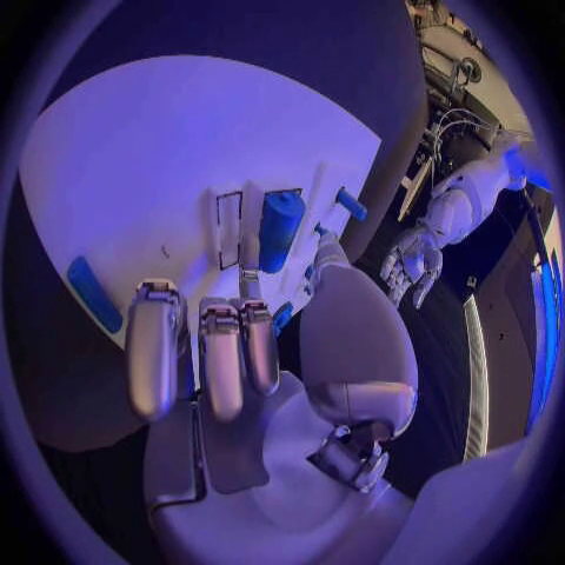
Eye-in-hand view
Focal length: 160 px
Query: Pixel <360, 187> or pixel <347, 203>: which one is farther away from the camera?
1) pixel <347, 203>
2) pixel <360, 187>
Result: 2) pixel <360, 187>
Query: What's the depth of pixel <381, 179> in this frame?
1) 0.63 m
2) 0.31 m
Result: 2) 0.31 m
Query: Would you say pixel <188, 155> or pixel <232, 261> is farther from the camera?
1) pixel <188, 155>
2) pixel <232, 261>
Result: 2) pixel <232, 261>
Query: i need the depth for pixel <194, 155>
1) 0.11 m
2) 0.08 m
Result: 2) 0.08 m
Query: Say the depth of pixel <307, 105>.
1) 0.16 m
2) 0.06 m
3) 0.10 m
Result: 3) 0.10 m
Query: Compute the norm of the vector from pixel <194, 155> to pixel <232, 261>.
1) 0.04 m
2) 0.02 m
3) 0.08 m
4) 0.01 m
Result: 3) 0.08 m
